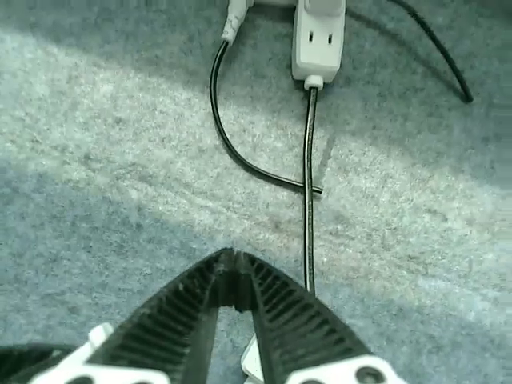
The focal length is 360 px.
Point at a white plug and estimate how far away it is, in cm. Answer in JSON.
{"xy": [318, 28], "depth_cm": 21.5}
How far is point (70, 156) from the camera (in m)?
0.207
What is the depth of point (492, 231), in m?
0.228
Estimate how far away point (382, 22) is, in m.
0.243
